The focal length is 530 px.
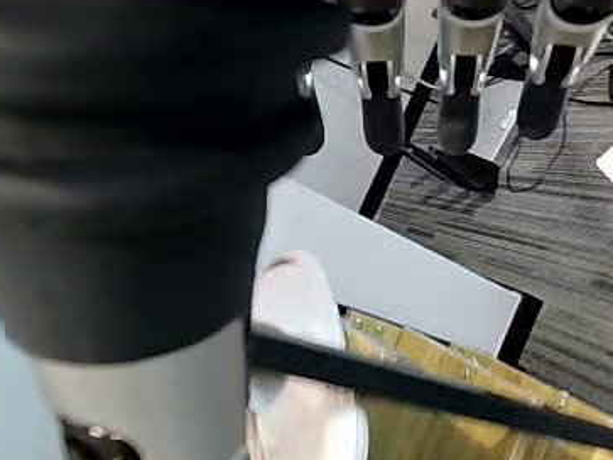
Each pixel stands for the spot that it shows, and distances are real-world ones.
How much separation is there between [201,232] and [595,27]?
108mm

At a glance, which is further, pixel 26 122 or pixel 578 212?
pixel 578 212

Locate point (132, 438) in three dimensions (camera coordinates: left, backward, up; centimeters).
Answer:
(2.4, -7.7, -2.9)

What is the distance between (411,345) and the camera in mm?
630

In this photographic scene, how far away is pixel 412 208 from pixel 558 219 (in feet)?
1.352

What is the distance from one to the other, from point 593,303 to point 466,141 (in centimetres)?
71.8

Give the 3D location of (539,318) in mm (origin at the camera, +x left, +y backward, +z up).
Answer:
(-385, -839, -146)

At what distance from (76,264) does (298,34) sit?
0.038m

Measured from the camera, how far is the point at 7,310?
7.2 cm

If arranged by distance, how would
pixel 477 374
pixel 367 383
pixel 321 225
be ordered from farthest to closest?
1. pixel 321 225
2. pixel 477 374
3. pixel 367 383

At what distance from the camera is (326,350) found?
0.338m

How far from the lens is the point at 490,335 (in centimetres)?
81.6

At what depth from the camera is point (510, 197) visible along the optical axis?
39.23 inches

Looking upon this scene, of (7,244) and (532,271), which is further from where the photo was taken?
(532,271)

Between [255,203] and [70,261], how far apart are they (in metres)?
0.023

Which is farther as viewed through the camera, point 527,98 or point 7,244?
point 527,98

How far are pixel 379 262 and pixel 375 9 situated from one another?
0.597 meters

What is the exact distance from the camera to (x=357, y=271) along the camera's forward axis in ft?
2.245

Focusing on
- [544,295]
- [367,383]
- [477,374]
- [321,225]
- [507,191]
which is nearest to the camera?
[367,383]

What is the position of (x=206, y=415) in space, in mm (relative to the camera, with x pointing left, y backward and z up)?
(14, -79, -27)

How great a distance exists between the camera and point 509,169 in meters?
1.023

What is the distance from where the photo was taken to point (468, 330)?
79.4 cm

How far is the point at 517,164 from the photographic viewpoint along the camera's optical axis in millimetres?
1010
